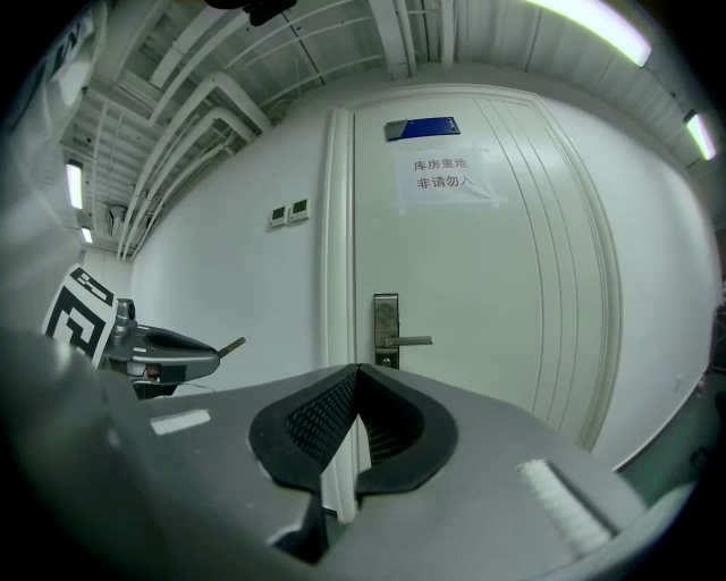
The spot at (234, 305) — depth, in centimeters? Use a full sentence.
In this image, the depth of the spot at (234, 305) is roughly 67.4 centimeters.
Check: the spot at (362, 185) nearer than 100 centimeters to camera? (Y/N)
Y
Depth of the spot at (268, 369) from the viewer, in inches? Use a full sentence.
The estimated depth of the spot at (268, 369) from the camera is 23.0 inches.
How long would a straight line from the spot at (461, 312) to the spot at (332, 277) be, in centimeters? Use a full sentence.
distance from the spot at (461, 312) to the spot at (332, 277) is roughly 38.2 centimeters
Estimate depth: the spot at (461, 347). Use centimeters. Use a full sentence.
The distance between the lens and the spot at (461, 347) is 41.1 centimeters.
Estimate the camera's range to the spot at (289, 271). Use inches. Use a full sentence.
The range from the camera to the spot at (289, 271) is 23.2 inches.
